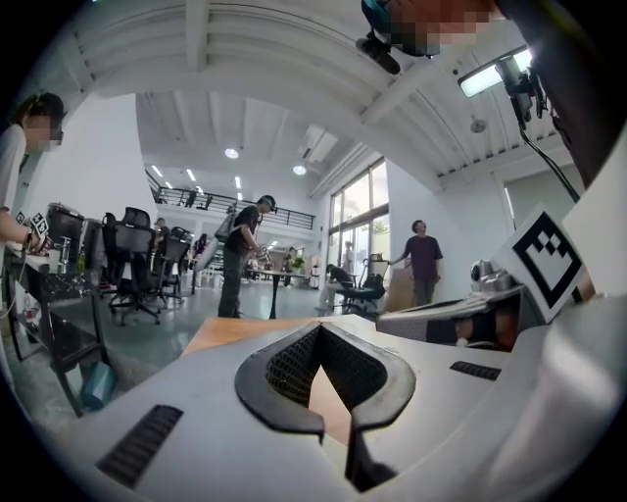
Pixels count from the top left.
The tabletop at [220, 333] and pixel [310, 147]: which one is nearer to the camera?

the tabletop at [220, 333]

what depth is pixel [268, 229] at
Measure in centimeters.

642.2 cm

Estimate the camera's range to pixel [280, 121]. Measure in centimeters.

411.4 cm

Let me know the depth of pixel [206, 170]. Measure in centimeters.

534.6 cm

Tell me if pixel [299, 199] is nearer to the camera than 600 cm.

no

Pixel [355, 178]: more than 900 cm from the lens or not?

no

